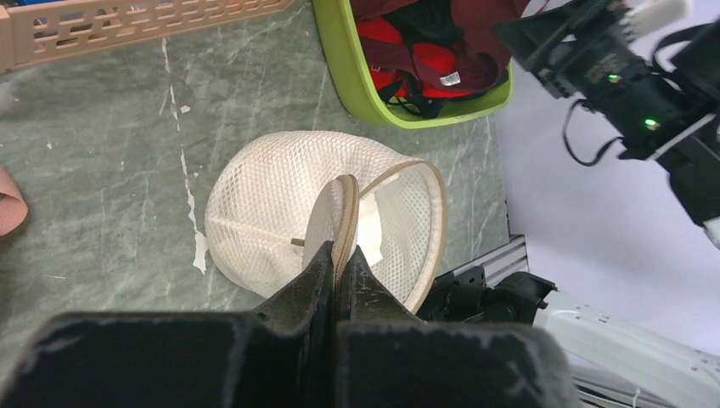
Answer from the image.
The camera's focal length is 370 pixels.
The depth of the spot at pixel (278, 29) is 40.5 cm.
Behind the spot at pixel (19, 298), at a greater camera distance, sits the spot at pixel (453, 92), by 23.2 cm.
The 3D distance between the spot at pixel (98, 124) and the spot at pixel (453, 92) comes to 39.8 cm.
The image puts the spot at pixel (684, 108) at a depth of 30.8 cm.
The z-distance from the camera to the spot at pixel (92, 187) is 28.5 cm.
The spot at pixel (62, 246) is at a depth of 27.2 cm.
The distance of the spot at pixel (92, 187) from the spot at pixel (278, 29) is about 24.9 cm.
